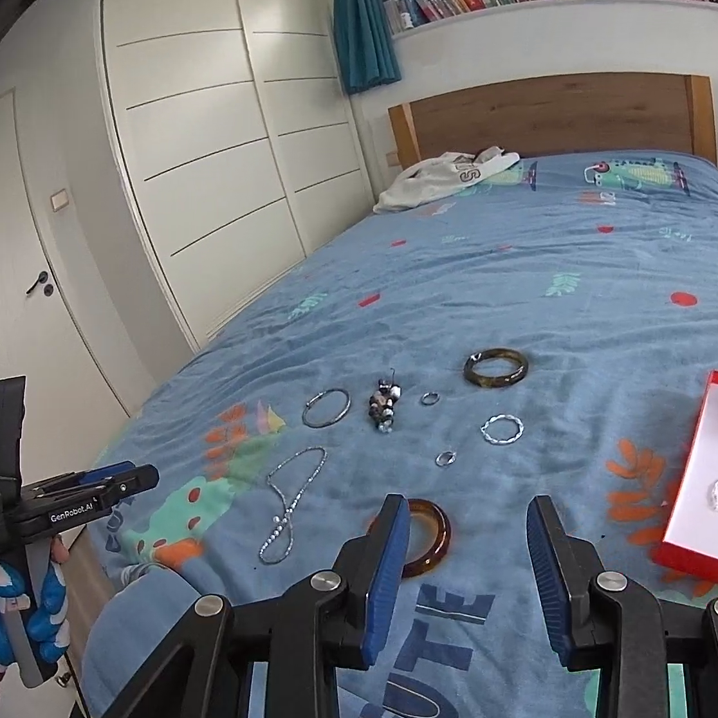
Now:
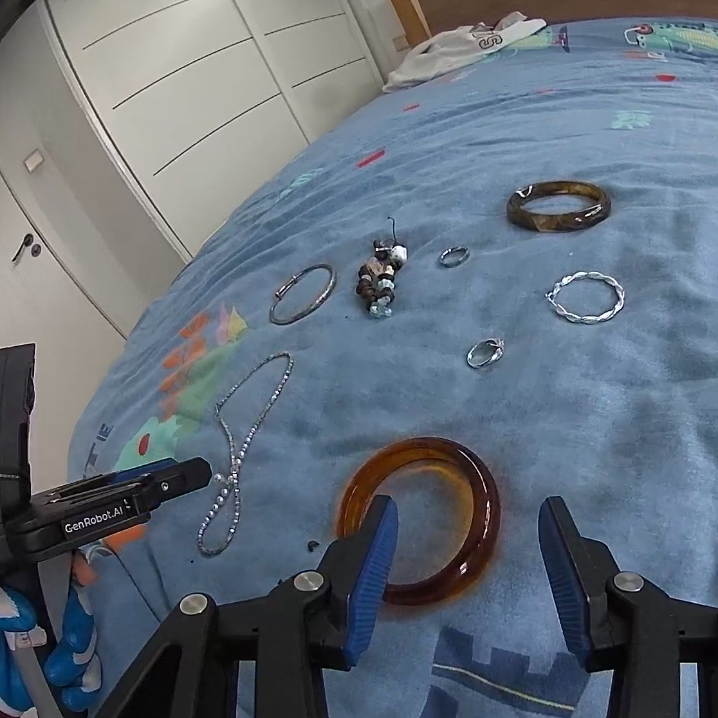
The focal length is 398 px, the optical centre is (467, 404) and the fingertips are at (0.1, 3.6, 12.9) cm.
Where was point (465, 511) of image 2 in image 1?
[433, 533]
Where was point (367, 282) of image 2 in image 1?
[375, 409]
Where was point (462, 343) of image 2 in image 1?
[433, 452]
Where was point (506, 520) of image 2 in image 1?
[454, 536]
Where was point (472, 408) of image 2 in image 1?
[438, 485]
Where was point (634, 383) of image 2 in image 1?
[520, 475]
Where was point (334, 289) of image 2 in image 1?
[351, 408]
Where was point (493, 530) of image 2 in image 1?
[447, 540]
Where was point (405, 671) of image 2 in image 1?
[401, 610]
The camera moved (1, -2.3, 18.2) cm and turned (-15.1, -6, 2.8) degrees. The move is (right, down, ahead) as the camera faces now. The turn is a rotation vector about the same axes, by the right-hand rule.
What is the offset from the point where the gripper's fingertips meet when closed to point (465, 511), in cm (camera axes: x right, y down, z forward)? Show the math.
In image 1: (433, 533)
Lens distortion: too large to triangulate
Estimated depth: about 16.2 cm
Right of the camera = (x - centre x) * depth / focal length = (465 - 467) * 16.2 / 398 = -0.1 cm
Down from the camera = (y - centre y) * depth / focal length = (511 - 404) * 16.2 / 398 = 4.4 cm
Offset = (right, down, depth) - fingertips = (-0.1, 4.4, 16.2) - (0.1, 3.6, 12.9) = (-0.2, 0.8, 3.3) cm
Is that point where the fingertips would close? no
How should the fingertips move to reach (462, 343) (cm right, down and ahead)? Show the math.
In image 1: (433, 452)
Lens distortion: too large to triangulate
Estimated depth: about 21.4 cm
Right of the camera = (x - centre x) * depth / focal length = (462 - 467) * 21.4 / 398 = -0.3 cm
Down from the camera = (y - centre y) * depth / focal length = (343 - 404) * 21.4 / 398 = -3.3 cm
Offset = (right, down, depth) - fingertips = (-0.3, -3.3, 21.4) - (0.1, 3.6, 12.9) = (-0.4, -6.9, 8.5) cm
Is that point where the fingertips would close? no
